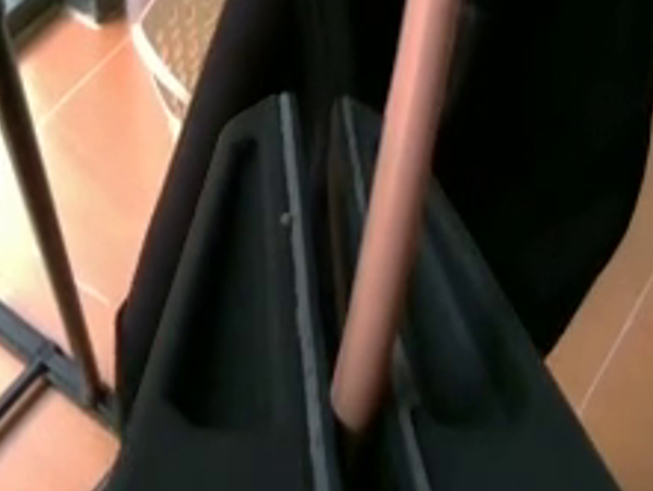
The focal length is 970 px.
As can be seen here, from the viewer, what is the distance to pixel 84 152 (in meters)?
1.388

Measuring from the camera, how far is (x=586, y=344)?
4.393 feet

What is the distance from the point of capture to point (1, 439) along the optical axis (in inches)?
45.85

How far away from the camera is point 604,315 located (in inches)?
53.73

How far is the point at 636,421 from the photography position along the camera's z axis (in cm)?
128.8

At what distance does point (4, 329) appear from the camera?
3.958 ft

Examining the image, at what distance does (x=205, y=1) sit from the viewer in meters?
1.210
